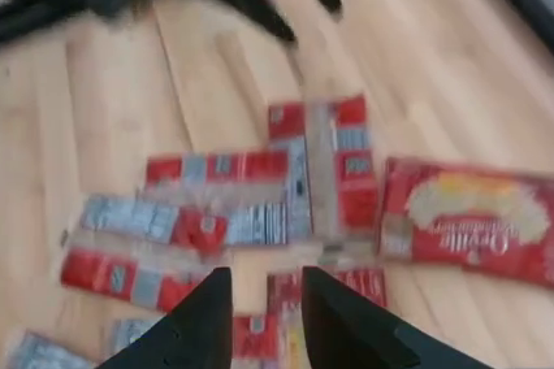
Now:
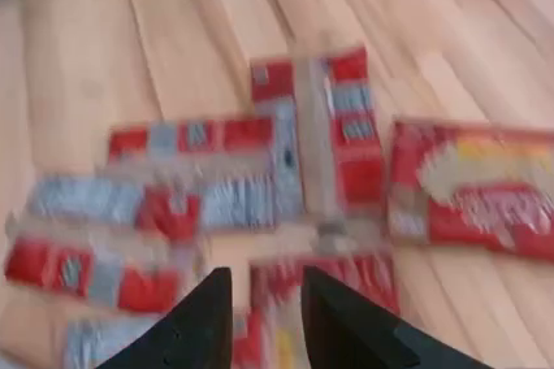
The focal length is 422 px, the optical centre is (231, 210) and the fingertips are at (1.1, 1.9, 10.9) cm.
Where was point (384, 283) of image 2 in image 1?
[376, 293]
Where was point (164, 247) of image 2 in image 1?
[196, 259]
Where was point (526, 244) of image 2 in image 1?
[489, 264]
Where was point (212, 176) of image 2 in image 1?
[236, 201]
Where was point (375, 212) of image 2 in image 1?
[370, 235]
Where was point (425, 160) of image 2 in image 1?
[412, 192]
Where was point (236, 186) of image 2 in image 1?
[256, 210]
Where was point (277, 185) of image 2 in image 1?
[290, 210]
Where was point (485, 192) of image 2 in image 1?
[460, 220]
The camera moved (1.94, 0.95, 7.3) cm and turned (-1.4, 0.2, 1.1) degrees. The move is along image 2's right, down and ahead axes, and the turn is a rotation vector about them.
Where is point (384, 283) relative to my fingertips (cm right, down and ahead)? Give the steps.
Match in image 1: (376, 293)
Lens distortion: small
Corrected for the turn = (376, 293) rotated by (1.4, -0.2, -1.1) degrees = (375, 279)
Disparity in x = 375 - 384 = -9 px, too small to triangulate
Depth ≈ 30.2 cm
Right of the camera = (x - centre x) * depth / focal length = (384 - 231) * 30.2 / 422 = 10.9 cm
Down from the camera = (y - centre y) * depth / focal length = (283 - 210) * 30.2 / 422 = 5.2 cm
From the fingertips = (right, down, depth) - fingertips = (10.9, 5.2, 30.2) - (1.1, 1.9, 10.9) = (9.8, 3.3, 19.3) cm
Would closing now pinch that exact spot? no
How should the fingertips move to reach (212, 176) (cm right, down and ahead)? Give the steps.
Match in image 1: (236, 201)
Lens distortion: small
Corrected for the turn = (236, 201) rotated by (1.4, -0.2, -1.1) degrees = (234, 191)
Disparity in x = 234 - 212 = 22 px
Pixels from centre = 234 - 231 = 3 px
Depth = (focal length * move right - pixels from centre * move ahead) / disparity = (422 * 1.94 - 3 * 7.3) / 22 = (818.68 - 21.9) / 22 = 796.78 / 22 = 36.2 cm
Right of the camera = (x - centre x) * depth / focal length = (212 - 231) * 36.2 / 422 = -1.6 cm
Down from the camera = (y - centre y) * depth / focal length = (176 - 210) * 36.2 / 422 = -2.9 cm
From the fingertips = (right, down, depth) - fingertips = (-1.6, -2.9, 36.2) - (1.1, 1.9, 10.9) = (-2.7, -4.8, 25.3) cm
Would closing now pinch that exact spot? no
